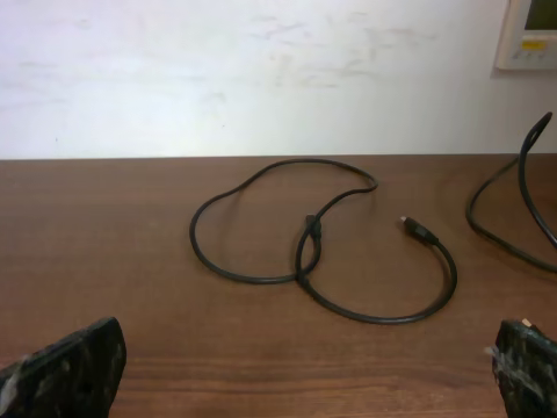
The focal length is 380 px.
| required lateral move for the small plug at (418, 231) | Right |
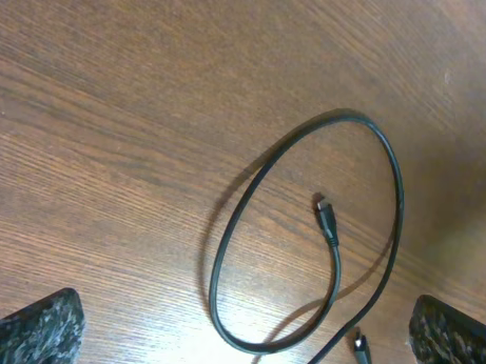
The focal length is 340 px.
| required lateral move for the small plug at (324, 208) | Right |
